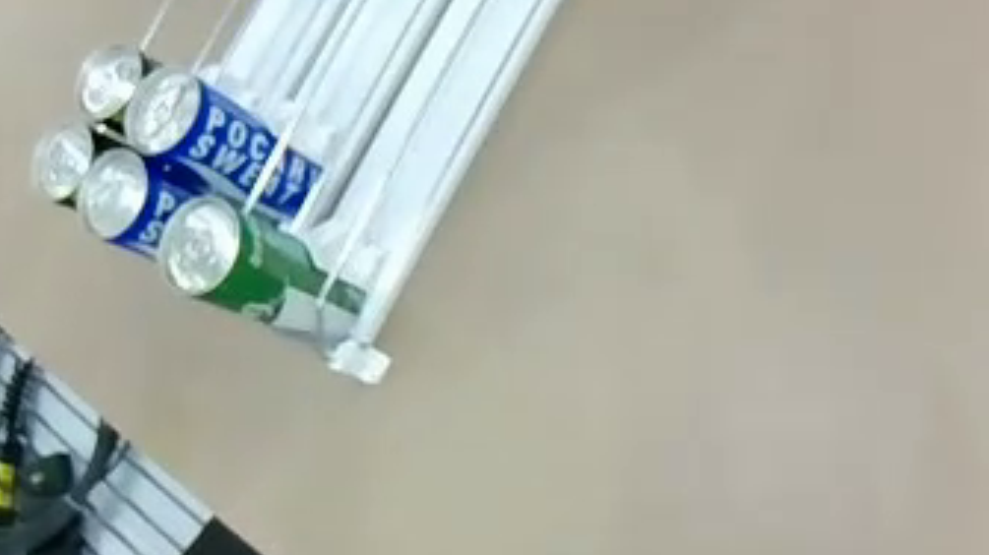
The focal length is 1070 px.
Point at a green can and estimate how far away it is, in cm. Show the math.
Position in the image: (225, 255)
Edge pixels: (242, 313), (280, 232)
Span in pixels = √((280 - 242)² + (313 - 232)²) = 89 px
Physical span ≈ 4.6 cm
Distance from the camera = focal length × physical span / span in pixels = 1070 × 4.6 / 89 = 55.3 cm
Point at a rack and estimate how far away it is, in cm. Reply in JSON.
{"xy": [382, 45], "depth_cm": 67.6}
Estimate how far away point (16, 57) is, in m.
0.854
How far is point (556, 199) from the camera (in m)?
0.609
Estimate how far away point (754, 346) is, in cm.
54.5
